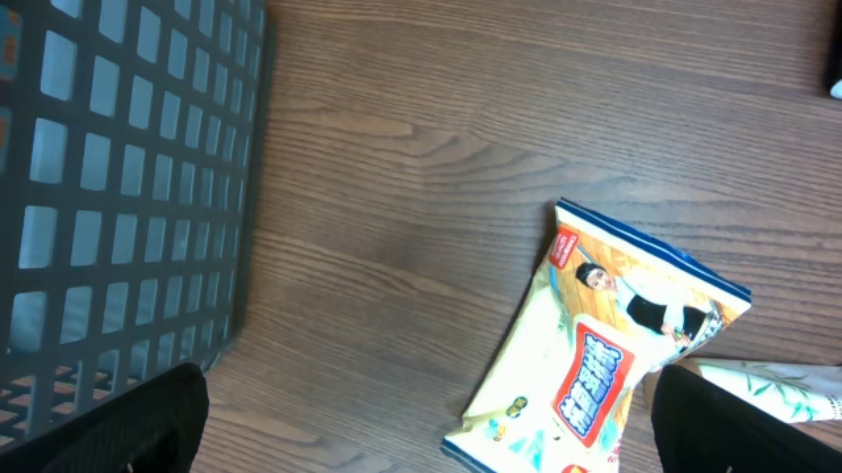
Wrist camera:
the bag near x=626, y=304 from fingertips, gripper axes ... right: 14 centimetres, down: 9 centimetres and forward: 16 centimetres
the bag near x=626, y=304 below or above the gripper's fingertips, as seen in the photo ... above
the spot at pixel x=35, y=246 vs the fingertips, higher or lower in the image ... higher
